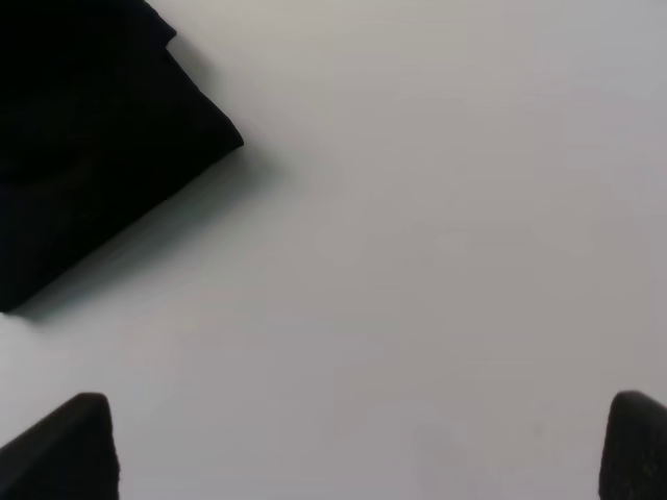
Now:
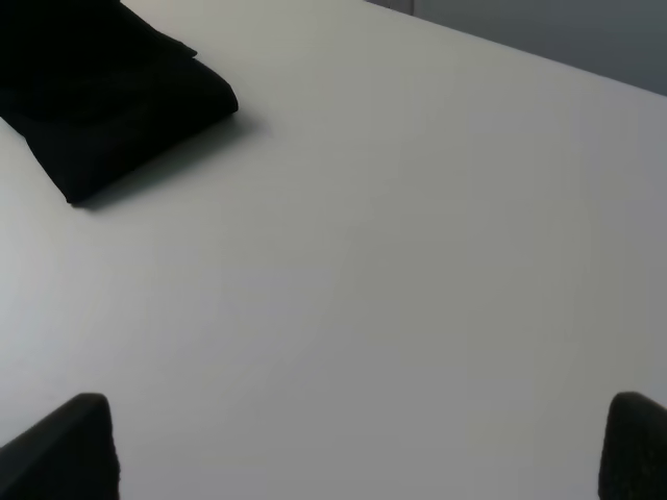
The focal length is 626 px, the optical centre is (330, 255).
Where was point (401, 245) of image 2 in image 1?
[508, 433]
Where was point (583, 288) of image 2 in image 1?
out of view
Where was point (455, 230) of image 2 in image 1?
[597, 414]
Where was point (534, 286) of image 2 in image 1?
out of view
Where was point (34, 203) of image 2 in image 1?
out of view
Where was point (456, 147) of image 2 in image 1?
[611, 243]
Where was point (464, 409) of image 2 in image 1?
out of view
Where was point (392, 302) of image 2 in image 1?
out of view
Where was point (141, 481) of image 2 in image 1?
out of view
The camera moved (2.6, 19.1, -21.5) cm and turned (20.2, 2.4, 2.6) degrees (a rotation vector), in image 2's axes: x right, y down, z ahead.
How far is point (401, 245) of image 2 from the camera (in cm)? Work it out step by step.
Same point in image 1: (508, 433)
Lens distortion: small
Without the rotation = (508, 433) rotated by (-20.2, -2.4, -2.6) degrees = (525, 696)
Parallax in y = 696 - 245 = 451 px
Pixels from centre = 696 - 255 = 441 px
Depth = (focal length * move down - pixels from centre * move ahead) / parallax = (626 * 19.1 - 441 * (-21.5)) / 451 = (11956.6 - (-9481.5)) / 451 = 21438.1 / 451 = 47.5 cm
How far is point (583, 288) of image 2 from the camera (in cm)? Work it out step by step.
Same point in image 1: out of view, so can't triangulate
Depth: about 44.7 cm
